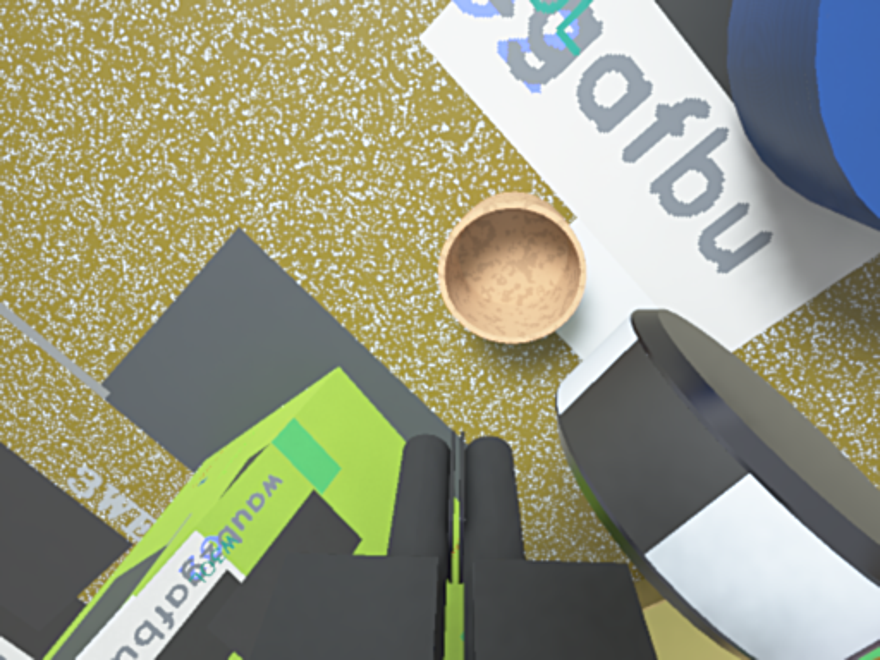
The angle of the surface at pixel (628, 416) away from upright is 25°.
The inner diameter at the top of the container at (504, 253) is 0.034 m.
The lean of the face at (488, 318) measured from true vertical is 5°.
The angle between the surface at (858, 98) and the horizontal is 0°.
